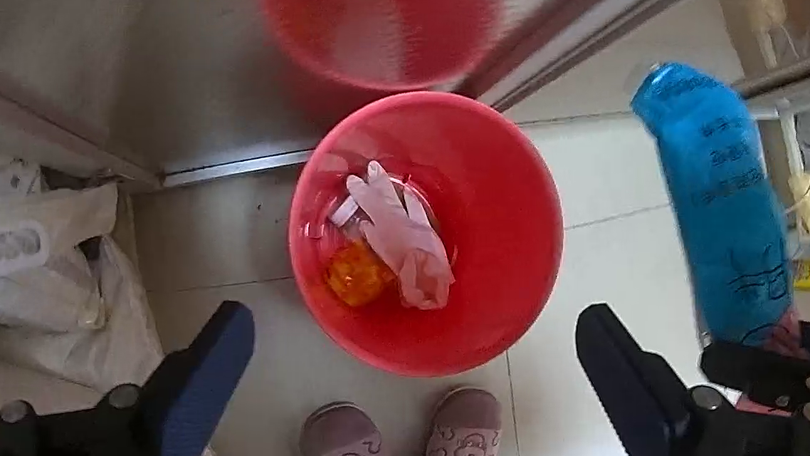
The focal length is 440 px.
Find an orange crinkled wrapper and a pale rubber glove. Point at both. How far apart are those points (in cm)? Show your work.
Orange crinkled wrapper: at (351, 271), depth ≈ 41.5 cm
Pale rubber glove: at (397, 219), depth ≈ 44.6 cm
Gap across the image ≈ 6.5 cm
Depth gap = 44.6 - 41.5 = 3.1 cm
Total distance = √(gap across the image² + depth gap²) = √(6.5² + 3.1²) = 7.2 cm
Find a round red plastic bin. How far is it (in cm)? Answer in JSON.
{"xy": [518, 219], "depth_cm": 37.6}
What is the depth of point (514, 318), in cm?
34.2
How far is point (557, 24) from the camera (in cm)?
22.2
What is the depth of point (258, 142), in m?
0.384
